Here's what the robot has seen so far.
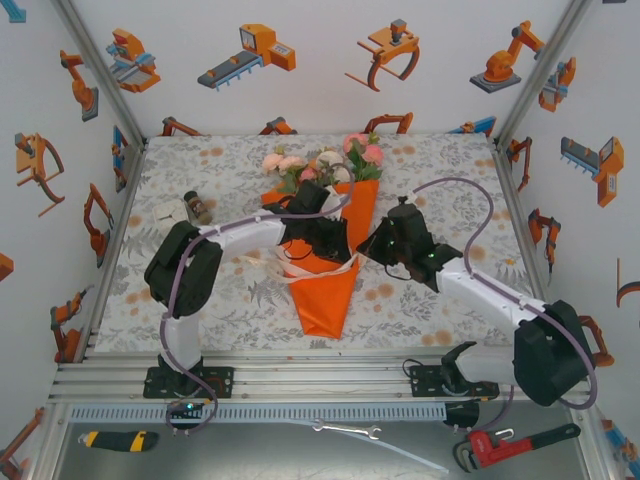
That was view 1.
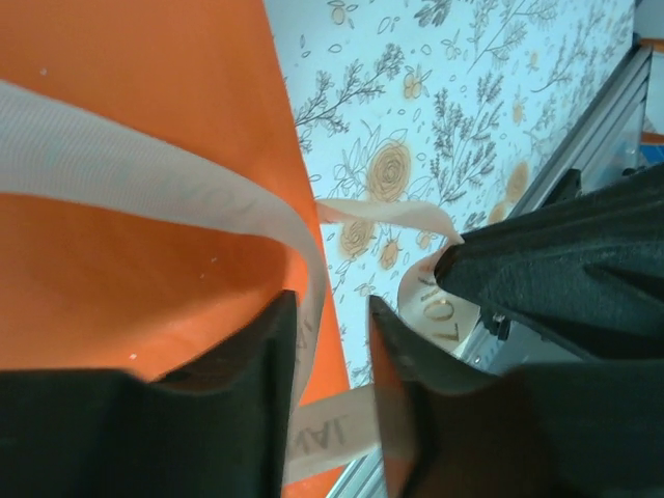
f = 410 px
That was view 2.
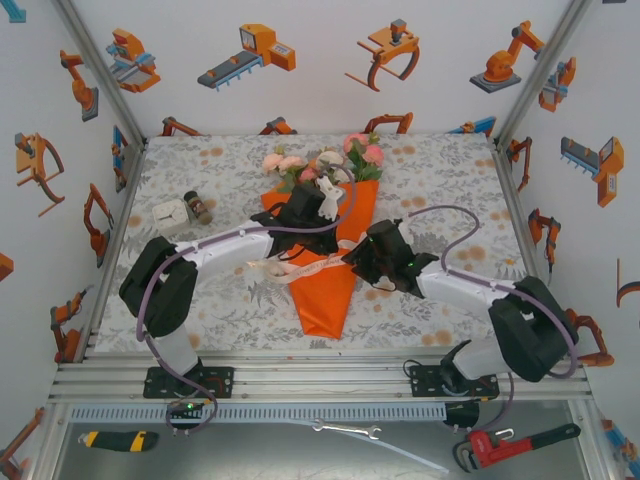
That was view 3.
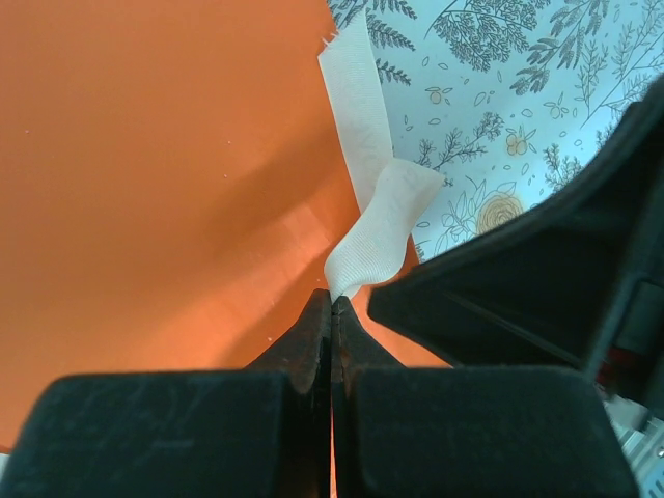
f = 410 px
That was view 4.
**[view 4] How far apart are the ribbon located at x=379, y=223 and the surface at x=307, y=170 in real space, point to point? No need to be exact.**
approx. 0.06 m

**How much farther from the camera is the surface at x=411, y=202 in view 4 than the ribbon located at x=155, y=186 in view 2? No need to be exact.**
0.03 m

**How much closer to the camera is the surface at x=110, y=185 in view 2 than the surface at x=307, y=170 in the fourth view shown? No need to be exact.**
0.07 m

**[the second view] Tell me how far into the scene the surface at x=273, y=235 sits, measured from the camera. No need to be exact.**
approx. 0.16 m

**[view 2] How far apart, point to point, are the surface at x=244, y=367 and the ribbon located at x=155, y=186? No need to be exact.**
approx. 0.08 m

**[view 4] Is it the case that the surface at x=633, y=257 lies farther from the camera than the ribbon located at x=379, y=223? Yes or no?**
no

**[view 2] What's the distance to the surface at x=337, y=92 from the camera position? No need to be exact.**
approx. 0.20 m

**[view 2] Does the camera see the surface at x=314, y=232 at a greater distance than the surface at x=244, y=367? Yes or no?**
yes

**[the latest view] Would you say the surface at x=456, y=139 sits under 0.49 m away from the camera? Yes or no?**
yes

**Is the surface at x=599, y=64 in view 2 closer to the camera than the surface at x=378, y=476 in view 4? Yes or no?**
no

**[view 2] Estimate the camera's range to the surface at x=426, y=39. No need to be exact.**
approx. 0.23 m

